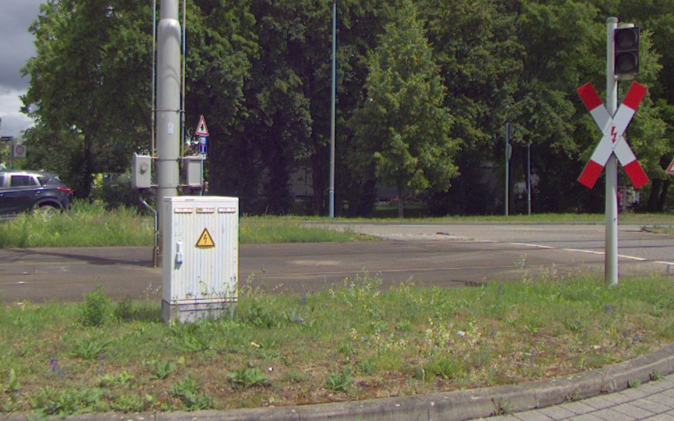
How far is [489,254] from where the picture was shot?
12.5 metres

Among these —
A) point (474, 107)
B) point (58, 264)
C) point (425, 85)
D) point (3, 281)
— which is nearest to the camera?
point (3, 281)

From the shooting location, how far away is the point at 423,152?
26.9 metres

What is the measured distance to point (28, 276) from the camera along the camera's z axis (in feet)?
27.8

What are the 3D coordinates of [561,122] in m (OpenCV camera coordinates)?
(10.92, -4.23, 34.89)

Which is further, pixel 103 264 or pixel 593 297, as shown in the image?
pixel 103 264

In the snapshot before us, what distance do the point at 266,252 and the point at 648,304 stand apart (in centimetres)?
631

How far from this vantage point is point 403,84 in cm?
2685

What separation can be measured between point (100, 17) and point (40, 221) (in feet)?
56.8

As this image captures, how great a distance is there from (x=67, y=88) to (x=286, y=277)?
908 inches

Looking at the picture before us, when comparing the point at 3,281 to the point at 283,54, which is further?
the point at 283,54

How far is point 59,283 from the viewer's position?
25.9 ft

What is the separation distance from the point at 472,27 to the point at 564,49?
8598 millimetres

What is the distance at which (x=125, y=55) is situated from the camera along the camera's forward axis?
24.8m

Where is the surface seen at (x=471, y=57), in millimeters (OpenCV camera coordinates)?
(5962, -6639, 31081)

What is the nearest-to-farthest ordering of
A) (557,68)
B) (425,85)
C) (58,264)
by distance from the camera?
(58,264)
(425,85)
(557,68)

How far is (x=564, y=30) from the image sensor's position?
36.4 m

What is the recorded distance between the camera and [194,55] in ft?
88.1

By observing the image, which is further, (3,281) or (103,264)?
(103,264)

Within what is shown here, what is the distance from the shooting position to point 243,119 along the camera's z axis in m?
32.1

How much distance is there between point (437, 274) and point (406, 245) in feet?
13.0

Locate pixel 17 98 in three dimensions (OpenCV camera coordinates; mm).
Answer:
(-17040, -5727, 34218)

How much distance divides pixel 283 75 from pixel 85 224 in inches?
746
